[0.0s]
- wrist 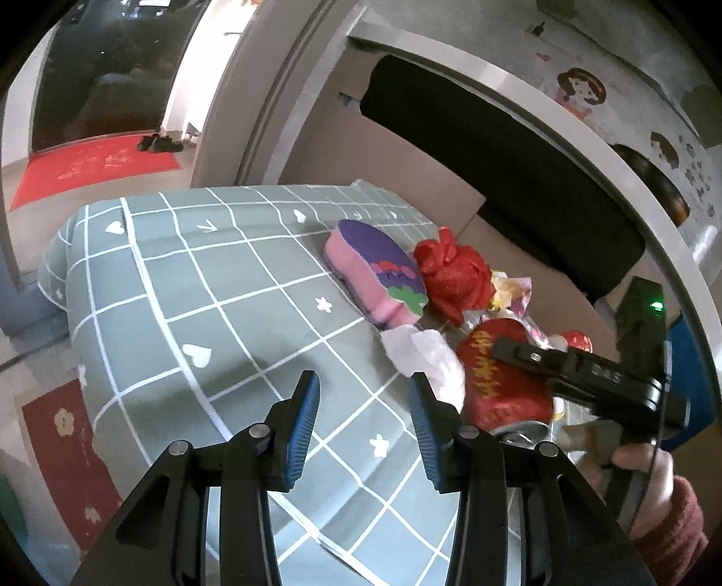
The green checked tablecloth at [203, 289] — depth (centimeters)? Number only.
14.5
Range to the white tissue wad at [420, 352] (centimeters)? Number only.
17.6
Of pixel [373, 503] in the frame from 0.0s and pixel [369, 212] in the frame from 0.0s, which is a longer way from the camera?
pixel [369, 212] in the frame from 0.0s
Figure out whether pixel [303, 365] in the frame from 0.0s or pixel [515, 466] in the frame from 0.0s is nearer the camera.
pixel [515, 466] in the frame from 0.0s
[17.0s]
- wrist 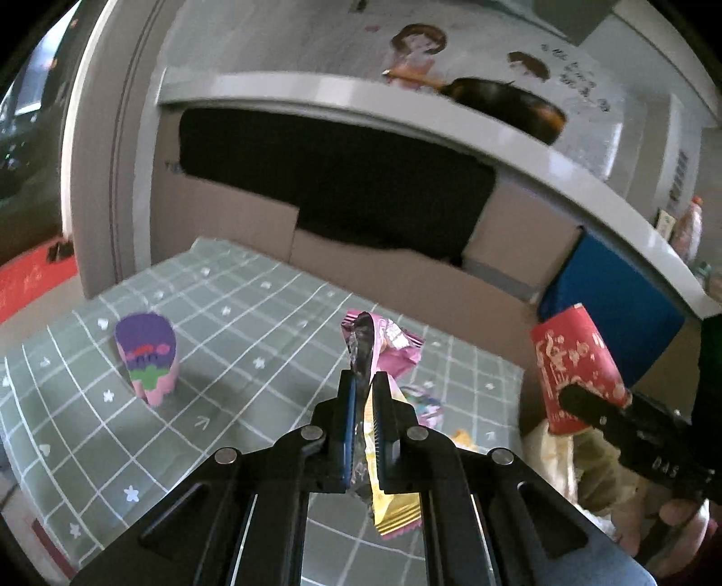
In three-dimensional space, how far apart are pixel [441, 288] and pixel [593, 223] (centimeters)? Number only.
29.5
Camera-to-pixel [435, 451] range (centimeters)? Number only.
6.3
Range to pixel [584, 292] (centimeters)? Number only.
35.1
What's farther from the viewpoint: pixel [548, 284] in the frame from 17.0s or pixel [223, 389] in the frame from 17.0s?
pixel [548, 284] in the frame from 17.0s
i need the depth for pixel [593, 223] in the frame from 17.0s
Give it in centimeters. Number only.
32.0
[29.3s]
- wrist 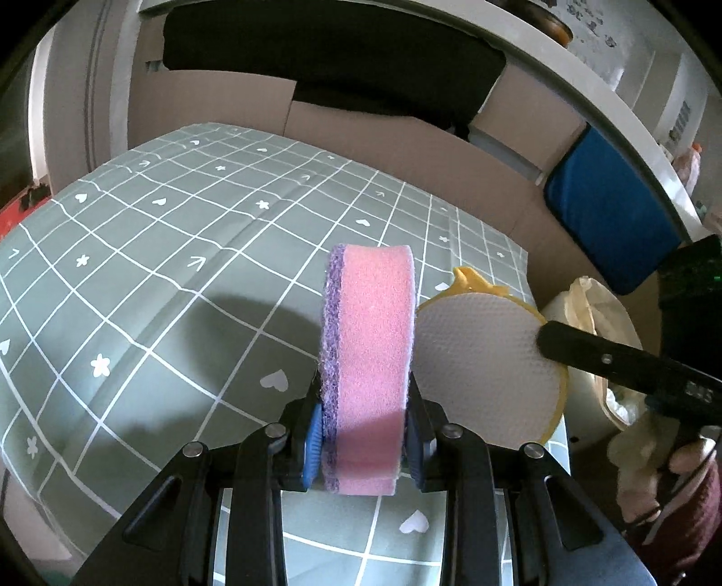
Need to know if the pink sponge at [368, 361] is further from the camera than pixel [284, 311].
No.
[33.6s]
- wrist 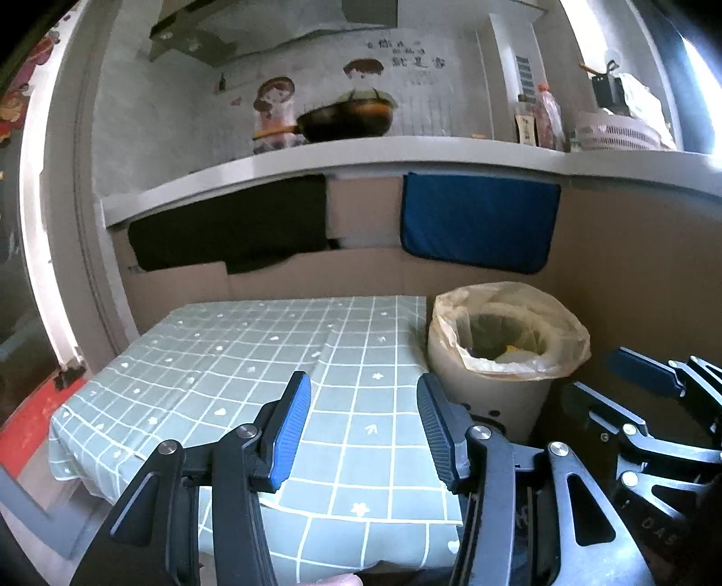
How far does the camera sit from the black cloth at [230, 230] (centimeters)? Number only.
59.9
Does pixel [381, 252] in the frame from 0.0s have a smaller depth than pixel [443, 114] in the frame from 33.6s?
Yes.
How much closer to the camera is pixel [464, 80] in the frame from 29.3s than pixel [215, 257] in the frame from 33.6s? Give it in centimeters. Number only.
35.4
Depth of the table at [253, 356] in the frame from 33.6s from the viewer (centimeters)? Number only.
42.1
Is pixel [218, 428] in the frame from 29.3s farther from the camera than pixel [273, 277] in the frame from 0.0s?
No.
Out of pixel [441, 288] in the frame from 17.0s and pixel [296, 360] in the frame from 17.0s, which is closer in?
pixel [296, 360] in the frame from 17.0s
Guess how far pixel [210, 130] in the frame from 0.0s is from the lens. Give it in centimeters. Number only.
48.7
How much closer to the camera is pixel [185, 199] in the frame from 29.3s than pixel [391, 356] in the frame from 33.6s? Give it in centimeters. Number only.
19.8
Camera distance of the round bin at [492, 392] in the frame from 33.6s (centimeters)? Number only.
32.4
